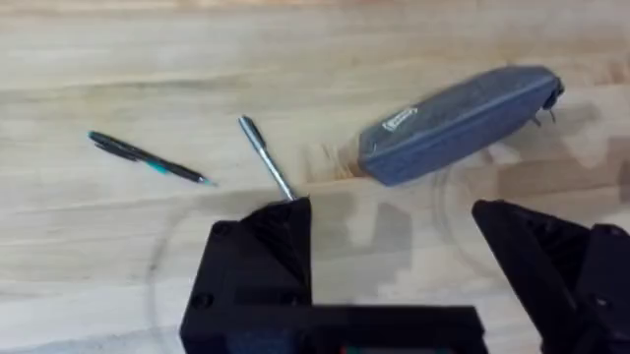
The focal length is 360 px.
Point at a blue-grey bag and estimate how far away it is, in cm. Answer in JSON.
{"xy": [457, 123], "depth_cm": 34.5}
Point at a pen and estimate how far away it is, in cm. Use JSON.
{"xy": [260, 145], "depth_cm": 41.2}
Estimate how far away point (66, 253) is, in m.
0.381
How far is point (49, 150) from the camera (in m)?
0.392
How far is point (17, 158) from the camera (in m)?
0.387
